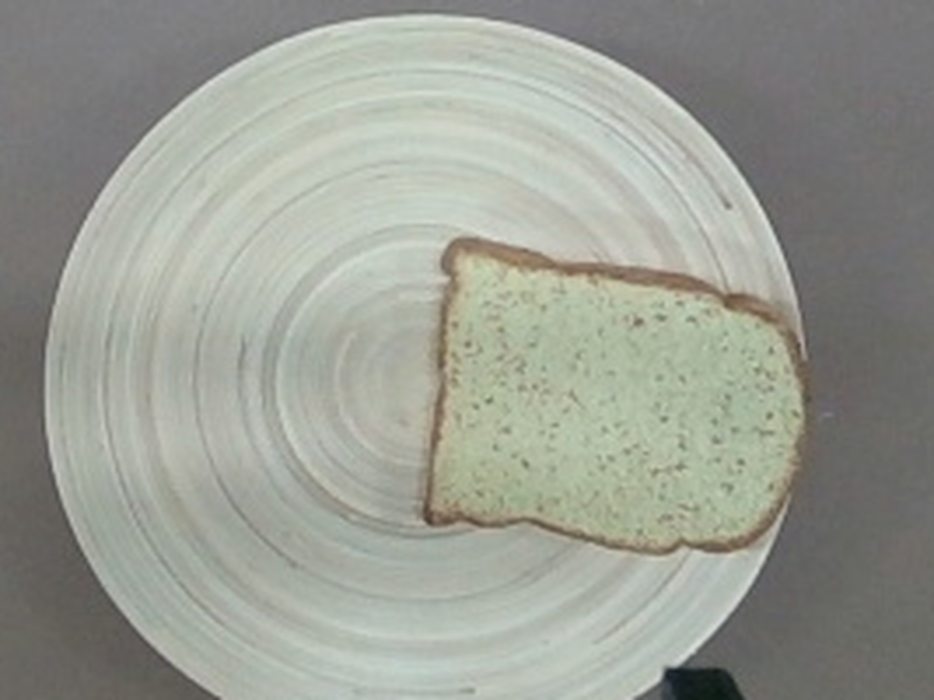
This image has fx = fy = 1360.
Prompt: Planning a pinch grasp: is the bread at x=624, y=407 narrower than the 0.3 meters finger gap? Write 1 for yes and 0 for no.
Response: 1

